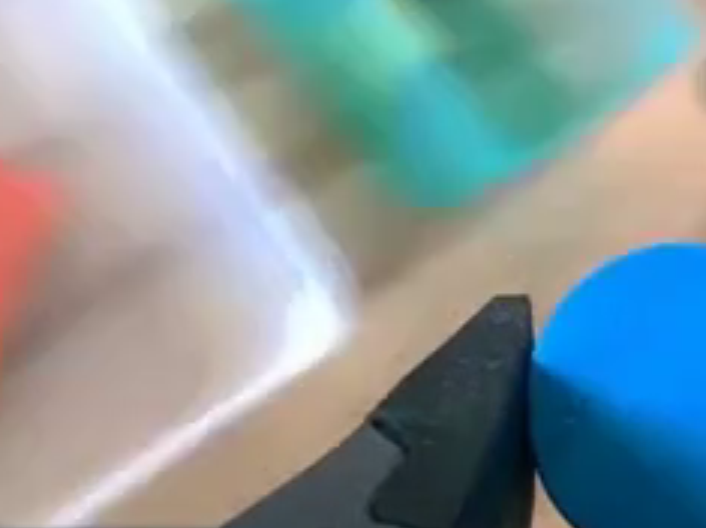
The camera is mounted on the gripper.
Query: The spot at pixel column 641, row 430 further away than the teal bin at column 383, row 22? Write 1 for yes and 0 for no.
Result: 0
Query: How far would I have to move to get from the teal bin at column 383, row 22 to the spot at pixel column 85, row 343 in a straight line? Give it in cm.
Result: roughly 12.3 cm
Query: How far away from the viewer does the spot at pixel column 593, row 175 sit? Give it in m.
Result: roughly 0.391 m
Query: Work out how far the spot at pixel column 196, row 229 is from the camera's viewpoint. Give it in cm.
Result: roughly 30.4 cm
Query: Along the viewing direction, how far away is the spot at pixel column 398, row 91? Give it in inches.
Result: roughly 12.3 in
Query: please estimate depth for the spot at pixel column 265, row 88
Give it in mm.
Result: roughly 344 mm
